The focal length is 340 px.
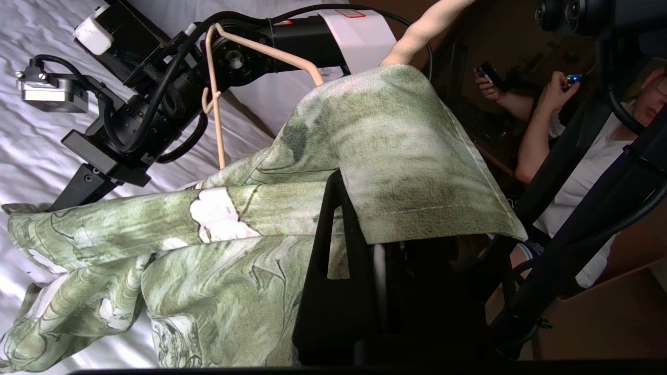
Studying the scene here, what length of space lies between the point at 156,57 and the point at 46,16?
77.7 centimetres

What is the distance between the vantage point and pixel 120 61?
32.5cm

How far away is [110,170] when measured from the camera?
33.0cm

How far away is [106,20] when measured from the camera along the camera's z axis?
12.34 inches

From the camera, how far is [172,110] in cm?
35.1

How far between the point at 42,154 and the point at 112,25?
1.179 feet

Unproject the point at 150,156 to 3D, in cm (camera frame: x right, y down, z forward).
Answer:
(-20.2, -4.0, 37.0)

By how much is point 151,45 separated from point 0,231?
0.321m

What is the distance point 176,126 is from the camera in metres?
0.366

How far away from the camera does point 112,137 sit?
0.333 m

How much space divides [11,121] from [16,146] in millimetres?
65

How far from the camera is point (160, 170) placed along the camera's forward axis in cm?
63.2

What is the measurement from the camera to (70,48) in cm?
77.5

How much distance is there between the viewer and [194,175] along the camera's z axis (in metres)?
0.665

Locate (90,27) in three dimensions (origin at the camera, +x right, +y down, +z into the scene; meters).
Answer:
(-0.221, -0.151, 0.304)

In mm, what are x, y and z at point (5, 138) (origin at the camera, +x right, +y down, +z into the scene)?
(-520, -87, 532)
